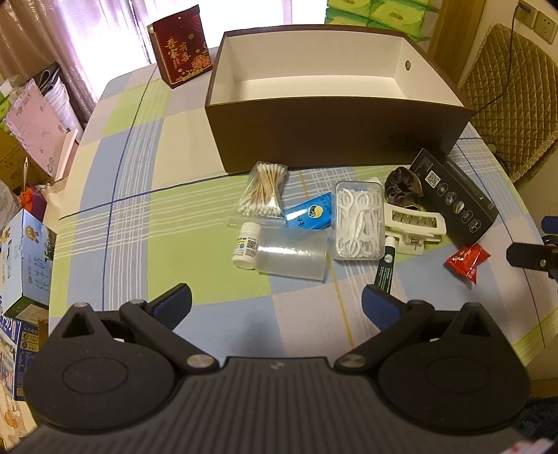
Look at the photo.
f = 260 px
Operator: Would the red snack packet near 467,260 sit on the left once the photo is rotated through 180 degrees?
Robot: yes
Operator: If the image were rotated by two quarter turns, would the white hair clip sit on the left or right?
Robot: left
